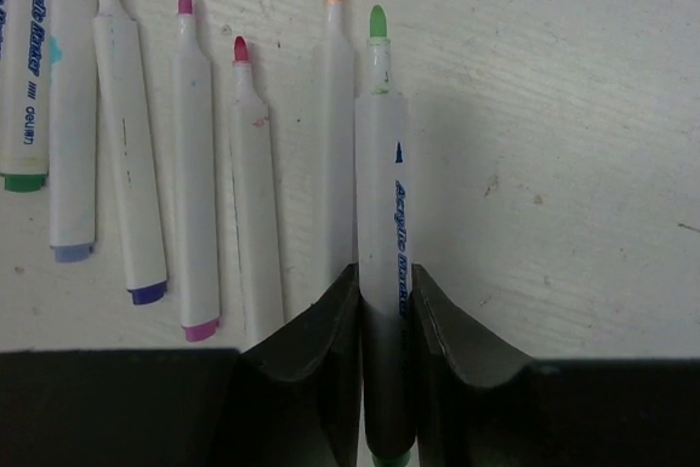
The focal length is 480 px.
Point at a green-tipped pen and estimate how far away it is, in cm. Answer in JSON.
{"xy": [382, 178], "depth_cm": 12.0}
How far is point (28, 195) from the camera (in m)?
0.166
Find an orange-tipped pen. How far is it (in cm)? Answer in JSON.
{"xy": [337, 142], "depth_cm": 14.9}
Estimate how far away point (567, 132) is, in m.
0.145
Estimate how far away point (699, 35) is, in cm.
13.7
